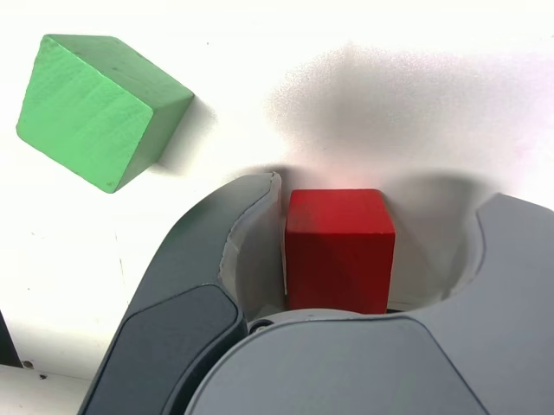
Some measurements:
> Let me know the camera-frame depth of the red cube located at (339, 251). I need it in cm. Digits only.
12.1
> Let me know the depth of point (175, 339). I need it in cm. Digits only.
6.5
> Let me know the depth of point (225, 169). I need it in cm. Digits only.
16.0
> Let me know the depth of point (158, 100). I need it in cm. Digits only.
11.9
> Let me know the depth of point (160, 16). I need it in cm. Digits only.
13.4
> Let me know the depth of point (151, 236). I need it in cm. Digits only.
18.3
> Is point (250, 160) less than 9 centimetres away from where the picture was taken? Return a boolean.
False
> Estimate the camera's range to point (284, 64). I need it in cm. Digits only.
13.7
